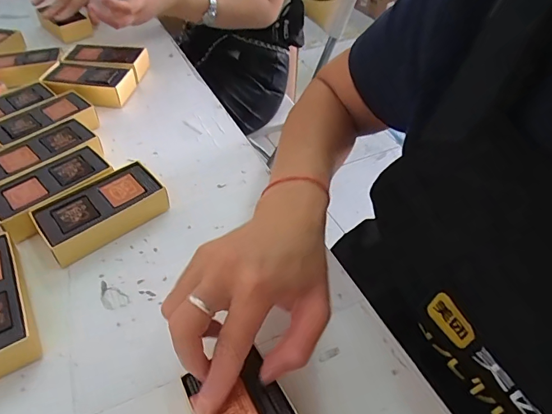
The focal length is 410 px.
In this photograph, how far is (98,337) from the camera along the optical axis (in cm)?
30.9

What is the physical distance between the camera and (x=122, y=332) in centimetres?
31.4

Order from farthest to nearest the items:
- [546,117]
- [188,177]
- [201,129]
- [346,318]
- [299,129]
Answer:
[201,129] → [188,177] → [299,129] → [346,318] → [546,117]

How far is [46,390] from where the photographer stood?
0.920ft

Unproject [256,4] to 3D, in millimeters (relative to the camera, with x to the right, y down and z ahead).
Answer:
(-39, -389, 771)

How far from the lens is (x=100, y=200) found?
0.373 meters

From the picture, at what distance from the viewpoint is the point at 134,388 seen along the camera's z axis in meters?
0.285

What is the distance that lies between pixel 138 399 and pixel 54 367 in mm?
71

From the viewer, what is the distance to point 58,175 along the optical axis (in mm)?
391

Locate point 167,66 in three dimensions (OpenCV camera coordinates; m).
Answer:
(-0.172, -0.221, 0.622)

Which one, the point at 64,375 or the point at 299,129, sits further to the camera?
the point at 299,129

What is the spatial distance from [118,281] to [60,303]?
49 millimetres

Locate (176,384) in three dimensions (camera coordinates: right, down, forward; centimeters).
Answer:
(-7.1, 12.5, 28.8)

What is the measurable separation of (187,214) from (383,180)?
0.186m

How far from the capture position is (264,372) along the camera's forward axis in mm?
255

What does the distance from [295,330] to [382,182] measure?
0.148 meters

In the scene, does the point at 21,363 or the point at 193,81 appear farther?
the point at 193,81

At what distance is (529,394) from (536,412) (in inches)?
0.40

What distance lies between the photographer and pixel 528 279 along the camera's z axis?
0.267 metres

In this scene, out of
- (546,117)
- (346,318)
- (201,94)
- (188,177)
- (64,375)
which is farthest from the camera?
(201,94)

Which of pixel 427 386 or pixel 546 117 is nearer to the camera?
pixel 546 117

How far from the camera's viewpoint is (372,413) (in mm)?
287

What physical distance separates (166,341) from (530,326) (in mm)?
240
